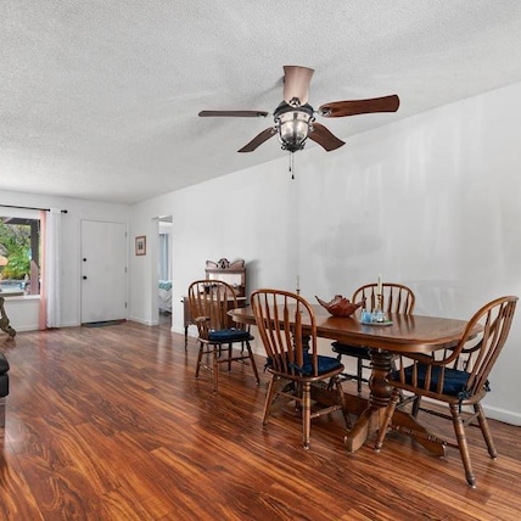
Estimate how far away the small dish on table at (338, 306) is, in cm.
261.1
